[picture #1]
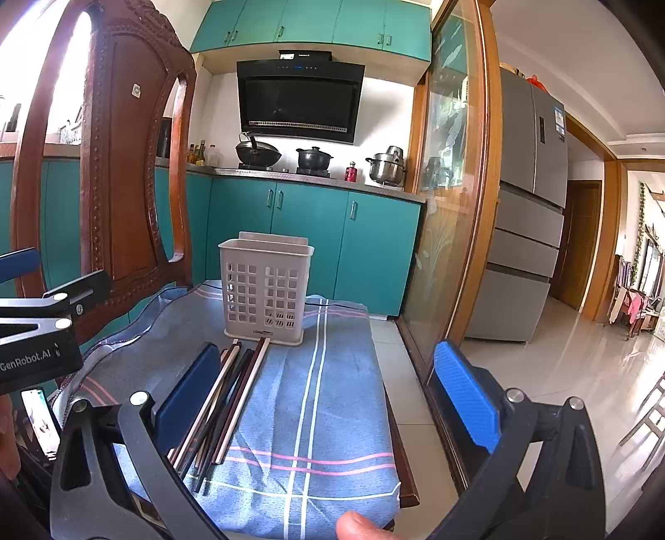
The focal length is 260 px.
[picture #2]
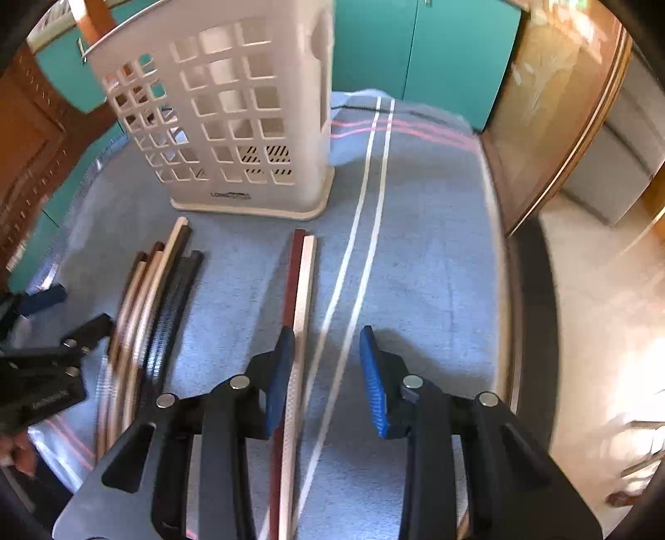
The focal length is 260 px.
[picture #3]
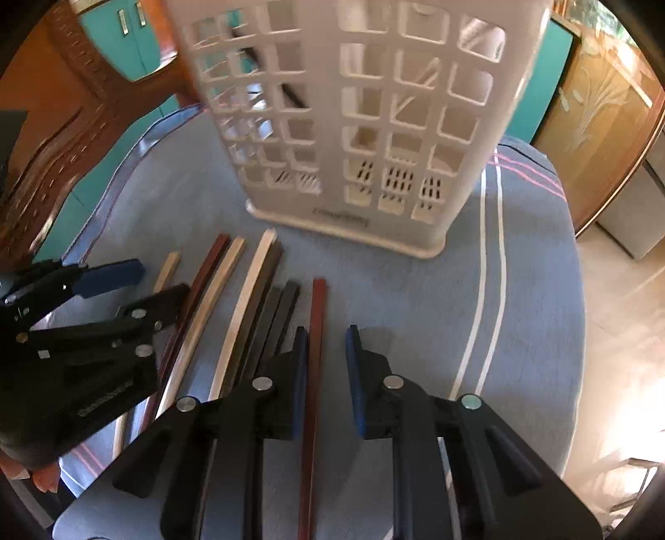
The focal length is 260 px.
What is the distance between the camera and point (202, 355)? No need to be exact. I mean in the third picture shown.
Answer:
It's roughly 119 millimetres from the lens.
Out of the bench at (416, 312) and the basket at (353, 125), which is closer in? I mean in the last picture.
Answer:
The basket, I think.
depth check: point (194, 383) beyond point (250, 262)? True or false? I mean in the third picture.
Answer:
false
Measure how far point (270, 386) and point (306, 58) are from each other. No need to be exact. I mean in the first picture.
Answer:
About 1920 millimetres.
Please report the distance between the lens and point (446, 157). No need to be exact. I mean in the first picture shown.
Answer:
About 1113 millimetres.
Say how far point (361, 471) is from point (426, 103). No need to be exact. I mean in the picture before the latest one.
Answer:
Estimated: 1273 millimetres.
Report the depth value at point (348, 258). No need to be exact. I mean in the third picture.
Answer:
It's roughly 143 millimetres from the lens.
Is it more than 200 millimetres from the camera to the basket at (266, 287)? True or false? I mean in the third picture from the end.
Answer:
true
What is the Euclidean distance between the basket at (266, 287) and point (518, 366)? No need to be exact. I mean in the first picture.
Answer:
Estimated: 1509 millimetres.
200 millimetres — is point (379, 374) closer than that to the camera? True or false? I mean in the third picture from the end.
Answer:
false
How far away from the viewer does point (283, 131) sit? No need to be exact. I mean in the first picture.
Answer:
It's about 1682 millimetres away.
